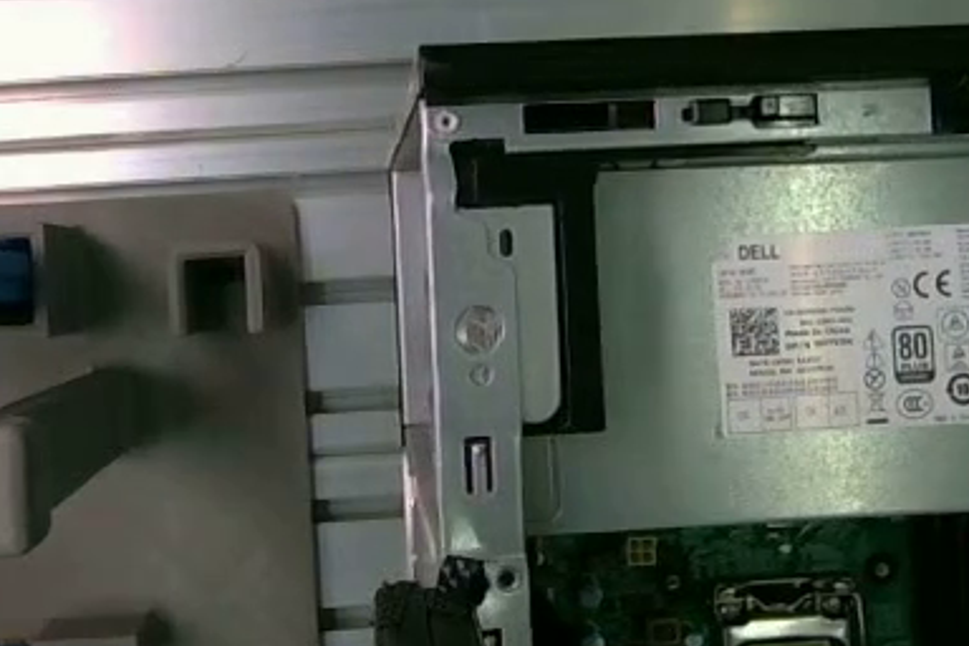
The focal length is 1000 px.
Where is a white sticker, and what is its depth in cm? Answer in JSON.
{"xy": [939, 324], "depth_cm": 21.0}
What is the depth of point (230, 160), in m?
0.368
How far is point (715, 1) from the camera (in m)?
0.372
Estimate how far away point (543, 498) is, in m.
0.208
